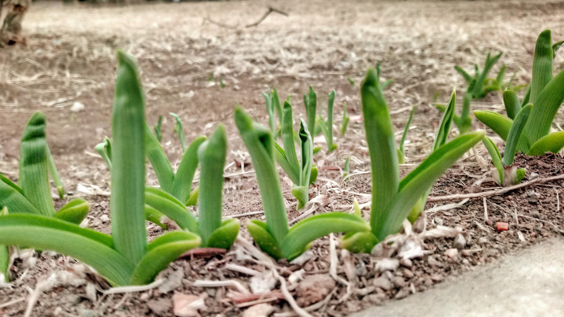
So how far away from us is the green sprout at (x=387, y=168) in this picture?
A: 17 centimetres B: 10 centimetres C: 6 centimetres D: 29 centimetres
D
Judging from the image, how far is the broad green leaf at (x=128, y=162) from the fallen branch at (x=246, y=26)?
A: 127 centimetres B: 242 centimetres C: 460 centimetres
A
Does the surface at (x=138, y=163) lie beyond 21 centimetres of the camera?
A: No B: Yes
B
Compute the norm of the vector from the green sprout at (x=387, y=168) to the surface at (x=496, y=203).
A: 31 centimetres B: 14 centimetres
B
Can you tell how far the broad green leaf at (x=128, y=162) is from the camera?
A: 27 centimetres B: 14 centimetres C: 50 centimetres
A
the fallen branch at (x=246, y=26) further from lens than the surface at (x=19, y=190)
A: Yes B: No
A
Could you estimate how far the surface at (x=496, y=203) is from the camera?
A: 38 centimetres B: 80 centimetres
A
